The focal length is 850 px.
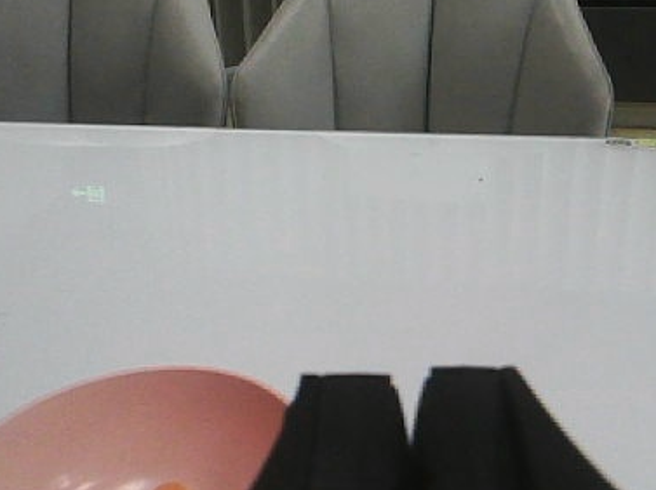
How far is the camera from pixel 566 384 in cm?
47.1

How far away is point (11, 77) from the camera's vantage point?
1212mm

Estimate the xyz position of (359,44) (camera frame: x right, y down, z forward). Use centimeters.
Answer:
(4.2, -27.1, 114.3)

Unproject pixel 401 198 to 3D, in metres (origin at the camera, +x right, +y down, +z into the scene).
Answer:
(0.062, -0.039, 0.721)

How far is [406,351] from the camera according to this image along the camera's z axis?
0.51 metres

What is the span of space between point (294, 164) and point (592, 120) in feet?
1.31

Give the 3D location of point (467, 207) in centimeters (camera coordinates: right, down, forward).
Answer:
(11.5, -3.1, 70.2)

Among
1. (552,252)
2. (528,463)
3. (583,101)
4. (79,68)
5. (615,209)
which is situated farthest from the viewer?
(79,68)

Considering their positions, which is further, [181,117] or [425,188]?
[181,117]

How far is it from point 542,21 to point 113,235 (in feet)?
2.10

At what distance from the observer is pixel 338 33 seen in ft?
3.74

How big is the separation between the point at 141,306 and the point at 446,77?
69.3cm

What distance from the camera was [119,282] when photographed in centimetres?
59.8

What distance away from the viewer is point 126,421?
1.273 ft

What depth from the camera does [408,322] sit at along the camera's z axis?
53.8 cm

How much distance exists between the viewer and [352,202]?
0.72m

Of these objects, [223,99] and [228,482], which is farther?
[223,99]

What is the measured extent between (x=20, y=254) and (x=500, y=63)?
0.68 m

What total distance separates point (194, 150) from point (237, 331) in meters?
0.36

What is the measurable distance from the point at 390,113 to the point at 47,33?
19.24 inches

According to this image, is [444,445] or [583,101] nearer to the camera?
[444,445]

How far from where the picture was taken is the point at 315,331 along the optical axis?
1.748ft

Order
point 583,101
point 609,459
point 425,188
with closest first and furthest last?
1. point 609,459
2. point 425,188
3. point 583,101
